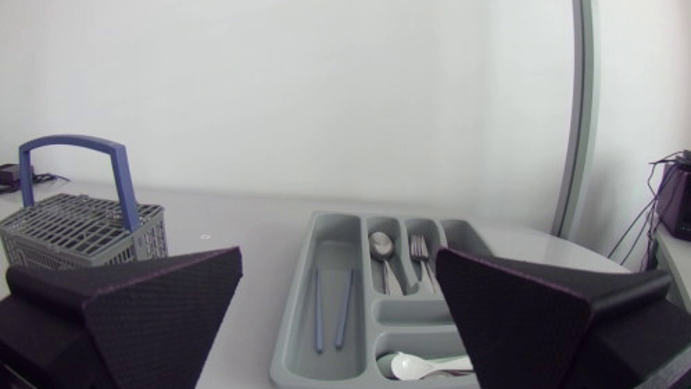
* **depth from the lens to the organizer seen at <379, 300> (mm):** 331
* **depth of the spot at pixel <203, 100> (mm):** 744
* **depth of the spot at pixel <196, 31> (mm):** 687
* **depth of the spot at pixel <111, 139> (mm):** 759
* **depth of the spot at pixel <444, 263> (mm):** 97
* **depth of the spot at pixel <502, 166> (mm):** 818
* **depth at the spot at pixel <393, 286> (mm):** 421
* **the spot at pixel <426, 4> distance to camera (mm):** 687
